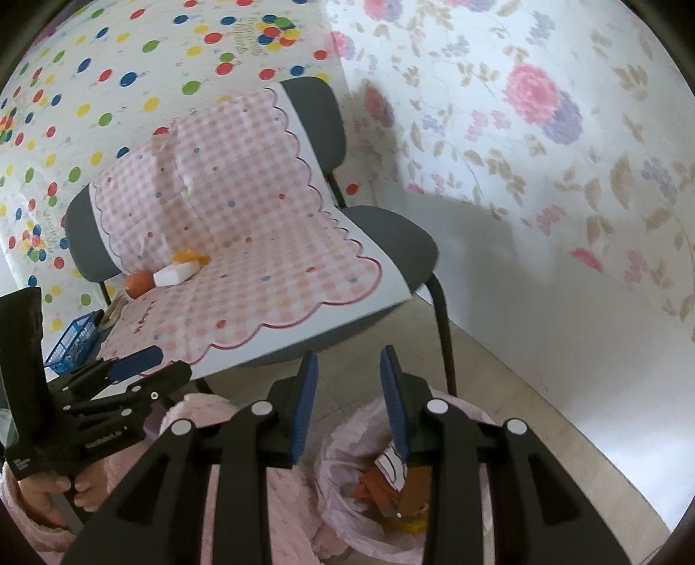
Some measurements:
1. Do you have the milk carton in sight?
No.
2. At which pixel can you see a chair, and how far away, in cm?
x=391, y=243, 37.8 cm
3. Point to a pink-lined bin.
x=347, y=439
